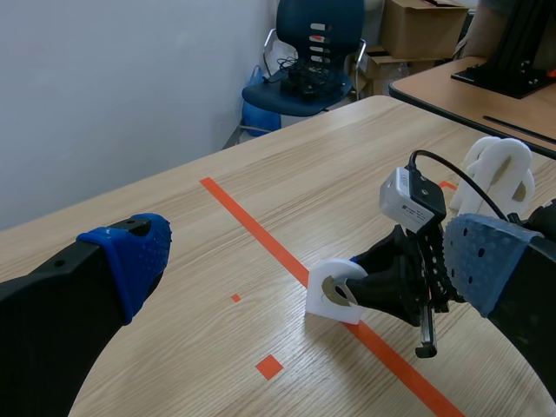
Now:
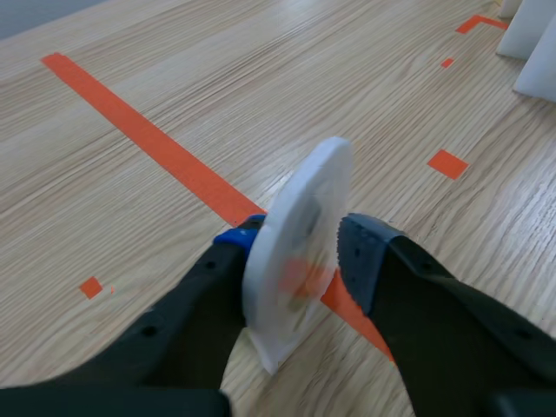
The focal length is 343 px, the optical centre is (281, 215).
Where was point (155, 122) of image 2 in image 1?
[261, 224]
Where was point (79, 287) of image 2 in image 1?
[230, 297]
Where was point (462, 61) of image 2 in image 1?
hidden
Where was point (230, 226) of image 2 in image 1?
[298, 281]
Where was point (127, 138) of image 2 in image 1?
[248, 231]
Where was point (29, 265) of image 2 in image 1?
[208, 285]
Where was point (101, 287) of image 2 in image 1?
[240, 298]
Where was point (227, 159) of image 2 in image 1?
[297, 248]
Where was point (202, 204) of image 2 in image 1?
[285, 269]
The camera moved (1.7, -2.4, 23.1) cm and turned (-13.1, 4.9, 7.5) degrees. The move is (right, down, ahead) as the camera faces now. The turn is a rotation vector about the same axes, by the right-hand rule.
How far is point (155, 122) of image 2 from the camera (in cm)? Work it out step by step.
Match in image 1: (261, 224)
Lens distortion: small
Without the rotation = (261, 224) rotated by (13.1, -4.9, -7.5) degrees = (227, 149)
Disparity in x = 227 - 155 = 72 px
Pixels from centre = 227 - 281 = -54 px
Depth = (focal length * move right - pixels from centre * move ahead) / disparity = (343 * 1.7 - (-54) * 23.1) / 72 = (583.1 - (-1247.4)) / 72 = 1830.5 / 72 = 25.4 cm
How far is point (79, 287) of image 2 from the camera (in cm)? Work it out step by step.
Match in image 1: (230, 297)
Lens distortion: small
Without the rotation = (230, 297) rotated by (13.1, -4.9, -7.5) degrees = (207, 226)
Disparity in x = 207 - 79 = 128 px
Pixels from centre = 207 - 281 = -74 px
Depth = (focal length * move right - pixels from centre * move ahead) / disparity = (343 * 1.7 - (-74) * 23.1) / 128 = (583.1 - (-1709.4)) / 128 = 2292.5 / 128 = 17.9 cm
